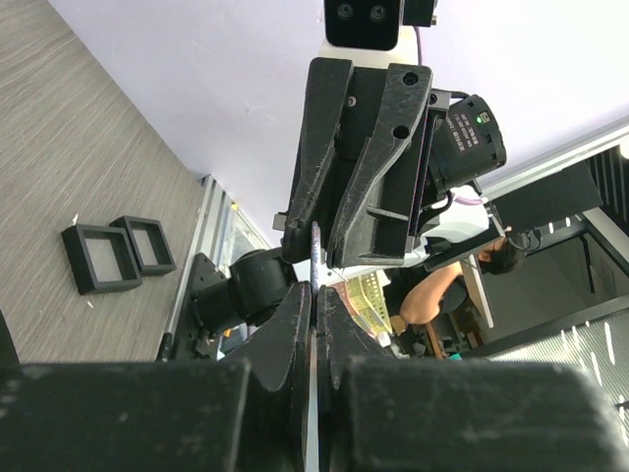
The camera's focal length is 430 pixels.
Which is nearest the camera out of point (88,445) and point (96,162)?

Point (88,445)

Which is nearest the camera out of point (602,117) and point (176,218)?

Point (176,218)

Which is nearest the camera out of point (480,21) and point (360,196)?

Point (360,196)

